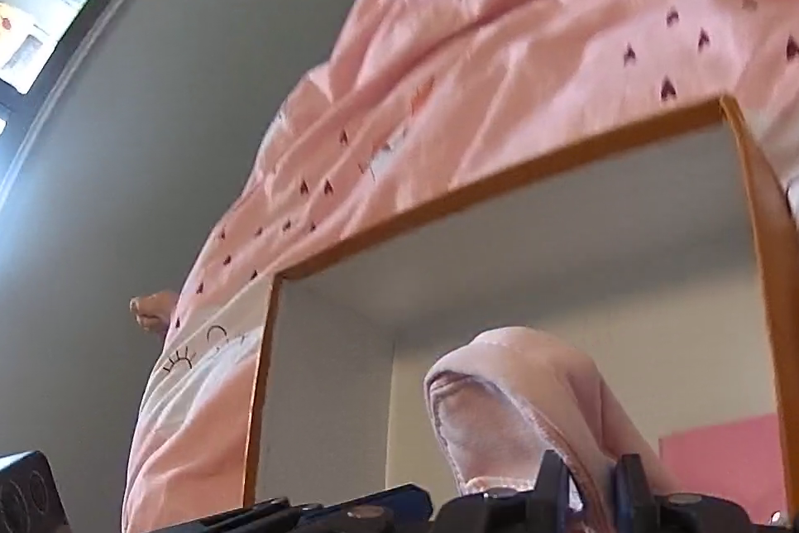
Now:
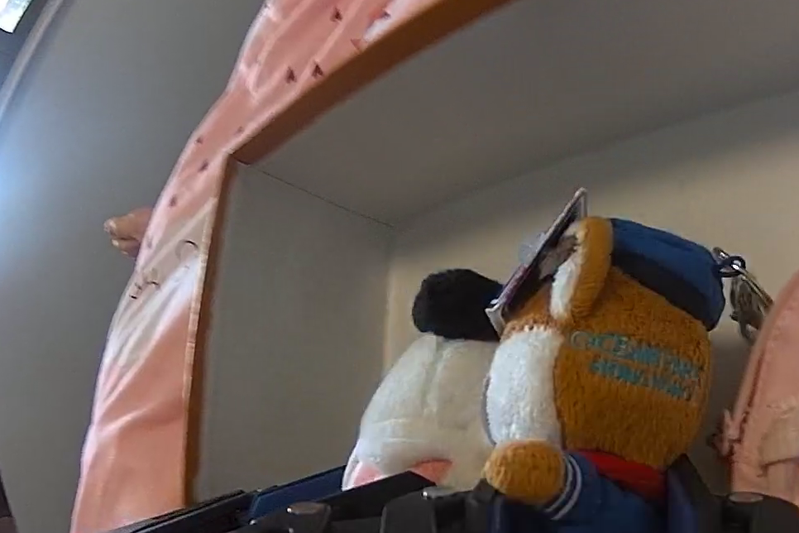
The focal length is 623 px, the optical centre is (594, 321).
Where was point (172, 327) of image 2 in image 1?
[212, 400]
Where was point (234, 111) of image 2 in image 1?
[254, 213]
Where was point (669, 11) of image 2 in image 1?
[592, 206]
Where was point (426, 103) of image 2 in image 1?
[427, 256]
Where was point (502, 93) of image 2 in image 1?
[481, 251]
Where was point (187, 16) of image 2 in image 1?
[192, 94]
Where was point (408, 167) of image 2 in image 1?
[411, 294]
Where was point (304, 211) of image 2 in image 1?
[331, 320]
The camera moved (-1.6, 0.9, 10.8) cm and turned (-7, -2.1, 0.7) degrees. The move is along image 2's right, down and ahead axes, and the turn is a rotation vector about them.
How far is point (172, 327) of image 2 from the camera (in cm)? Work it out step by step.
Same point in image 1: (212, 400)
Lens distortion: too large to triangulate
Estimated depth: about 33.5 cm
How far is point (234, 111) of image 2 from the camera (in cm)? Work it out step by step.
Same point in image 1: (254, 213)
Lens distortion: too large to triangulate
Estimated depth: about 49.1 cm
